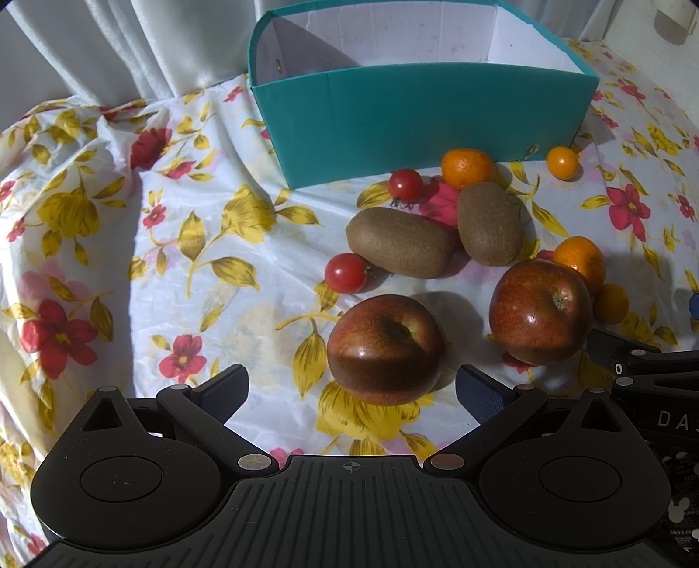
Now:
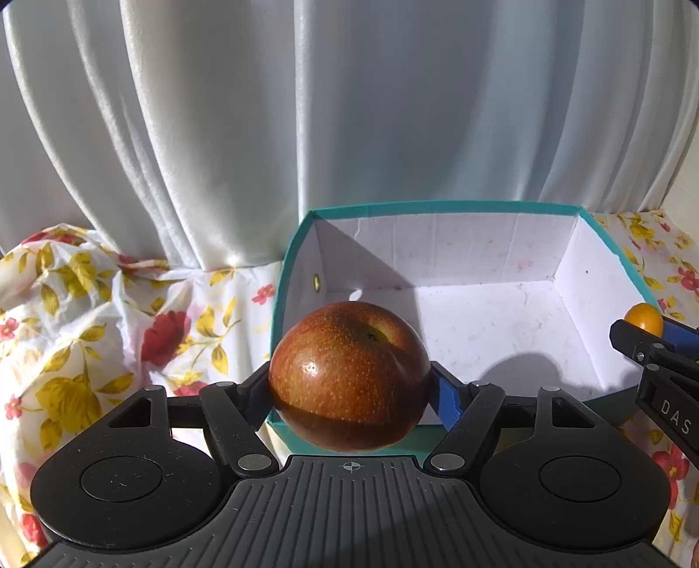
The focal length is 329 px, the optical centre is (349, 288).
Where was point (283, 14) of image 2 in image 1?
out of view
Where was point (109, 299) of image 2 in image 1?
[96, 137]
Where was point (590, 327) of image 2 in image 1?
hidden
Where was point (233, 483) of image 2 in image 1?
on the gripper
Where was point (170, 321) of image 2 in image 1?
[153, 137]
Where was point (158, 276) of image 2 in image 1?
[136, 114]
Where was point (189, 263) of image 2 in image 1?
[163, 96]
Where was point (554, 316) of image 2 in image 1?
hidden
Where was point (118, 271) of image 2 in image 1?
[101, 116]
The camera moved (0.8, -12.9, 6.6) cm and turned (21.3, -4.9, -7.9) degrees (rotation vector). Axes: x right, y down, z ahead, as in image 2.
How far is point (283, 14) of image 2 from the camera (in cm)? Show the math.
In image 1: out of view, so can't triangulate
Estimated depth ≈ 21.9 cm
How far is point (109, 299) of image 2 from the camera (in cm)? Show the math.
In image 1: (96, 137)
Lens distortion: too large to triangulate
Estimated depth ≈ 32.2 cm
